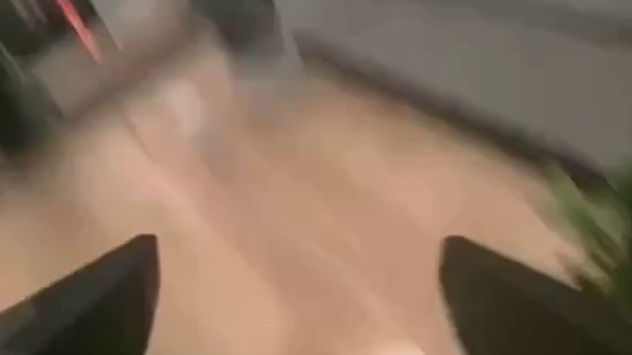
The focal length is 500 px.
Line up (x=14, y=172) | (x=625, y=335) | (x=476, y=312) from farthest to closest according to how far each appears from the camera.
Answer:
(x=14, y=172)
(x=476, y=312)
(x=625, y=335)

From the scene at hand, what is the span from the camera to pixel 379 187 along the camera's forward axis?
18.54 inches

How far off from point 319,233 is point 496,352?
36.1 cm

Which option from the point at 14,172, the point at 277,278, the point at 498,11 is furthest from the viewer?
the point at 498,11

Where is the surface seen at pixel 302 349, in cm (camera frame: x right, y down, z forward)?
(-1.2, 13.3, 38.8)

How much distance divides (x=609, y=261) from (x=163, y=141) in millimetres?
442

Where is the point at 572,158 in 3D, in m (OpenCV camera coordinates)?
(0.214, -0.016, 0.455)

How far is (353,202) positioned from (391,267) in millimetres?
74

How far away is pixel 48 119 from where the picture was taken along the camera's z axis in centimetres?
63.4

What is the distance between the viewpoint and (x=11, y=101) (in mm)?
654

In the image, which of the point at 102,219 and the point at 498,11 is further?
the point at 498,11

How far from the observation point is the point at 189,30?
69.8 centimetres

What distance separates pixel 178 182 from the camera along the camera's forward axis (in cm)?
52.0

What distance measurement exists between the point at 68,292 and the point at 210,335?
0.360 m

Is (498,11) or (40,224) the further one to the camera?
(498,11)

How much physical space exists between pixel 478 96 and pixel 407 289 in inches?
8.90

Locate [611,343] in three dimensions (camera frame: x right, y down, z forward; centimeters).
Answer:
(3.7, 2.1, 6.9)

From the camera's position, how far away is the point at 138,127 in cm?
58.9

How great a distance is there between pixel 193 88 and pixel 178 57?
0.250ft

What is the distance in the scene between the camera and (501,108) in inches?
19.98

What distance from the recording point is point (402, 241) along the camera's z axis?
1.419ft

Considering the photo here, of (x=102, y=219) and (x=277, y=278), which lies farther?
(x=102, y=219)

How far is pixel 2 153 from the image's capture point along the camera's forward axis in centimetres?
60.9
